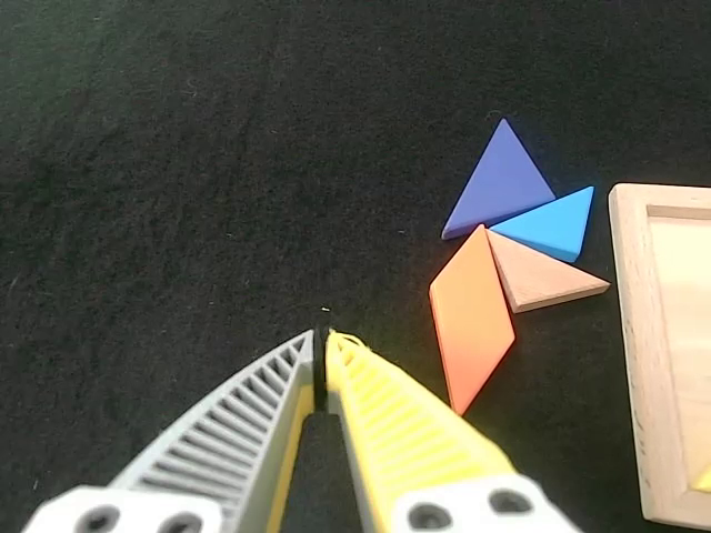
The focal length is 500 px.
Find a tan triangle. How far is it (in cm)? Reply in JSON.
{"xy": [539, 279], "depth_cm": 17.8}
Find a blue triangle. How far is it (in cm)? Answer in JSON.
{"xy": [551, 224], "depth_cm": 18.9}
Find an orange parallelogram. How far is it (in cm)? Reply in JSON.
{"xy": [473, 318], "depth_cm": 17.2}
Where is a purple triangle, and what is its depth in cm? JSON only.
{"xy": [503, 179], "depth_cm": 20.2}
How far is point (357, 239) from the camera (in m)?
0.202
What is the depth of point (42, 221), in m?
0.221
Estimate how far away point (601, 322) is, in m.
0.177
